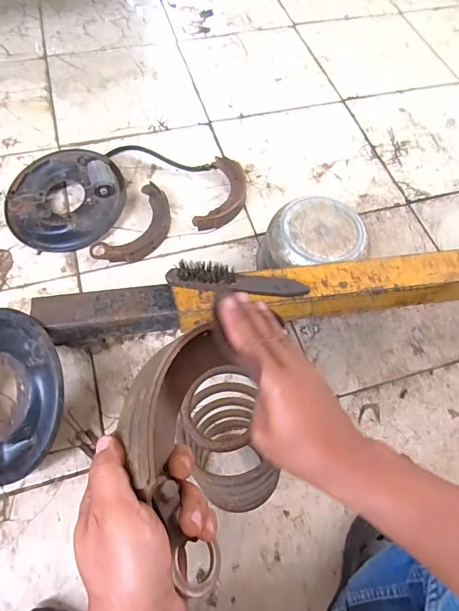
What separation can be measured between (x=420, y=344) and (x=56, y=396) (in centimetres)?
69.4

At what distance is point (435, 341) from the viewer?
0.873 m

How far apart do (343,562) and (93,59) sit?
140.1 cm

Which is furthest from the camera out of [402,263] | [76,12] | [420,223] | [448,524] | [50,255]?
[76,12]

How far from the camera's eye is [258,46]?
4.310 ft

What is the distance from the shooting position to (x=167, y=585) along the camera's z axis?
0.245 m

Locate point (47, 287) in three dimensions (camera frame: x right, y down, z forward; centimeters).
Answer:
(-38.5, -3.9, 88.9)

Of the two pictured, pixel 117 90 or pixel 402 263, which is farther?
pixel 117 90

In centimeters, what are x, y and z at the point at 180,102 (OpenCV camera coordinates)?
(-13.6, -56.8, 117.7)

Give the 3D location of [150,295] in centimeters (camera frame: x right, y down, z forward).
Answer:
(-13.1, -1.6, 69.8)

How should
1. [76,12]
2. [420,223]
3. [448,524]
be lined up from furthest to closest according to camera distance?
[76,12]
[420,223]
[448,524]

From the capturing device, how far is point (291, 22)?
137.6 cm

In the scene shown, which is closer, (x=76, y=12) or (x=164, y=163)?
(x=164, y=163)

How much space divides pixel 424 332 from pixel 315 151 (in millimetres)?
546

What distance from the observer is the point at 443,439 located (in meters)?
0.768

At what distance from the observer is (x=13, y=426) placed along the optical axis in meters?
0.668

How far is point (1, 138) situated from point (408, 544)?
120.8cm

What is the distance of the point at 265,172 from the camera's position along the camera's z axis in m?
1.063

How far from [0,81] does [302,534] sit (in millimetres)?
1350

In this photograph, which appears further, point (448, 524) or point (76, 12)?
point (76, 12)

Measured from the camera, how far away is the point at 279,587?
64.5 centimetres

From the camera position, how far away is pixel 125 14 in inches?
53.56

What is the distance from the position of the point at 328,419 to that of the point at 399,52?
4.695 ft
